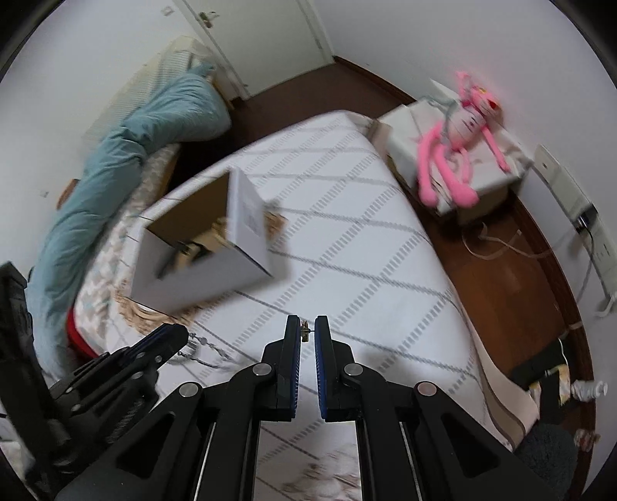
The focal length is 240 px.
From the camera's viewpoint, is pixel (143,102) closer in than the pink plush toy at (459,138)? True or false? false
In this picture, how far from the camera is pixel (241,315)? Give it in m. 0.25 metres
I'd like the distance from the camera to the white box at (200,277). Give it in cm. 23 centimetres
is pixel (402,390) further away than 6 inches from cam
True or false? false
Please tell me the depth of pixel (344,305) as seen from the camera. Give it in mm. 212 millimetres
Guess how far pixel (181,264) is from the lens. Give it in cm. 32 centimetres
